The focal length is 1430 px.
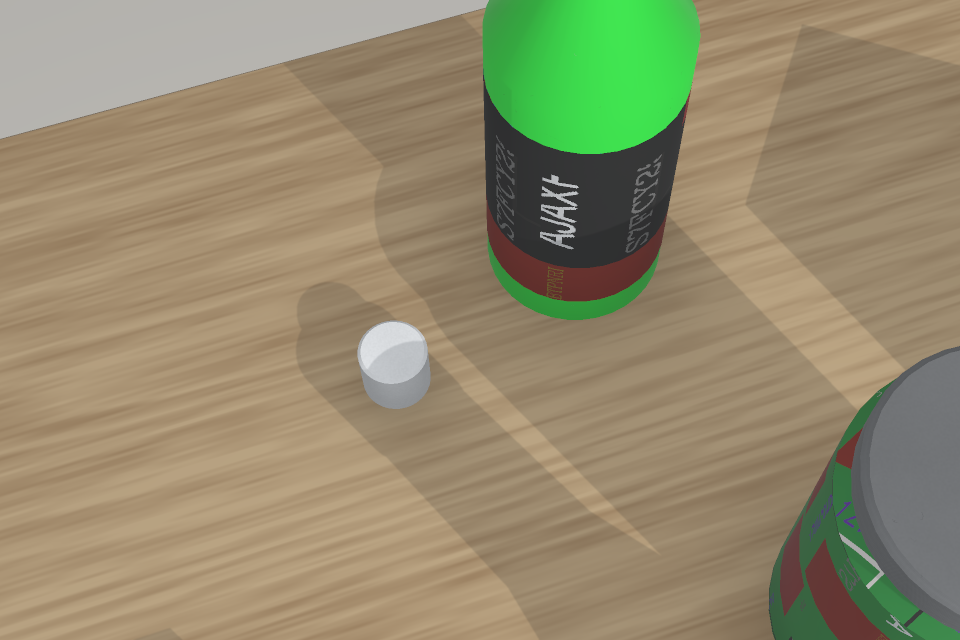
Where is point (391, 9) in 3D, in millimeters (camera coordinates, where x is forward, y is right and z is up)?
(1803, -112, 391)

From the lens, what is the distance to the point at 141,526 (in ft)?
1.66

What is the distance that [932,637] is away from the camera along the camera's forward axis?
1.208ft

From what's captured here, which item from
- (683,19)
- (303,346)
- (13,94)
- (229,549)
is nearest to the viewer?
(683,19)

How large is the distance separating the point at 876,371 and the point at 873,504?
0.558 ft

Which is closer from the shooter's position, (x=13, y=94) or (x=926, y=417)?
(x=926, y=417)

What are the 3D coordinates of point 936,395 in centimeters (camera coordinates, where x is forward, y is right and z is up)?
(37.8, 12.1, -2.0)

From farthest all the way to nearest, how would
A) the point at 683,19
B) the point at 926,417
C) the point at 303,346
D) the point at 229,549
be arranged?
the point at 303,346, the point at 229,549, the point at 683,19, the point at 926,417

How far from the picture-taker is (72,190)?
1.866 feet

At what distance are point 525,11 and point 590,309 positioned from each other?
148mm

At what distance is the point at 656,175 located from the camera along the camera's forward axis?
18.33 inches

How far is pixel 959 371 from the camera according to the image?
381 millimetres

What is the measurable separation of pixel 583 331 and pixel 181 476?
157 mm

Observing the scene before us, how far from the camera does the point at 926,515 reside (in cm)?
36.3

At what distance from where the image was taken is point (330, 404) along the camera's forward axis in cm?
52.5

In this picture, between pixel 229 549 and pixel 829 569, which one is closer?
pixel 829 569

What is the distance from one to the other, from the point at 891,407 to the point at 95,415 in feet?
0.95

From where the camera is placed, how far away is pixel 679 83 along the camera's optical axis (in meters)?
0.43

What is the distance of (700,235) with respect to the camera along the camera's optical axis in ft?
1.82

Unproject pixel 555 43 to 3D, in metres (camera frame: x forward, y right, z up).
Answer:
(0.411, 0.022, 0.079)

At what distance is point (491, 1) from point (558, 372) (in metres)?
0.15

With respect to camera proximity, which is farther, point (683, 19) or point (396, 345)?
point (396, 345)

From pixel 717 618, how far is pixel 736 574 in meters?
0.02
